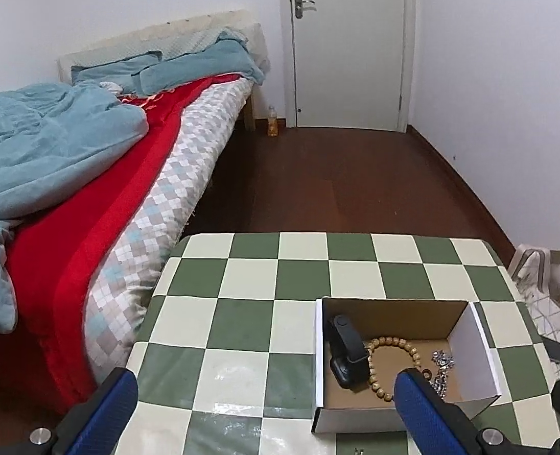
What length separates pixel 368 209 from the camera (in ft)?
4.462

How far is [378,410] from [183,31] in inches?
89.42

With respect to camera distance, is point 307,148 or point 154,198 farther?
point 307,148

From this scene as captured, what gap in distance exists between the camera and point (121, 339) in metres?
0.363

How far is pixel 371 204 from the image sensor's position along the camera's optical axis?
139.2 cm

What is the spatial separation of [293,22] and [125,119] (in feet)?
5.249

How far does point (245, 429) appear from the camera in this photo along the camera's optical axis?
0.256 m

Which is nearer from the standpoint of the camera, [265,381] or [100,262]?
[265,381]

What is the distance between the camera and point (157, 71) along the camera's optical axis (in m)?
1.662

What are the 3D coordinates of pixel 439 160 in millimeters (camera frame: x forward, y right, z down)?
(1742, 979, -448)

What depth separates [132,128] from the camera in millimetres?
753

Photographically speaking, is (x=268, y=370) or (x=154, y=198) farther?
(x=154, y=198)

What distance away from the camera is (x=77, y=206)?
517mm

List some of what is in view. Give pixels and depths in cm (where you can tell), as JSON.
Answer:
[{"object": "open cardboard box", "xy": [479, 356], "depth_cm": 25.2}, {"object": "black smartwatch", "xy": [346, 351], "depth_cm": 27.9}, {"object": "green-and-cream checkered table", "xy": [241, 320], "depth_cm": 36.9}, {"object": "wooden bead bracelet", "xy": [385, 366]}, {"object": "white door", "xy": [344, 29], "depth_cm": 180.2}, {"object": "bed", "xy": [68, 187], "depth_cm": 54.2}]

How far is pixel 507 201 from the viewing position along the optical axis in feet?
3.545

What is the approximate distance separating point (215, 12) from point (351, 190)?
1514 mm

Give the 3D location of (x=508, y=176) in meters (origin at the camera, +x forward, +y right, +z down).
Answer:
(1.060, 0.961, -0.259)

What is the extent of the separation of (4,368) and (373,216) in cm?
136.5
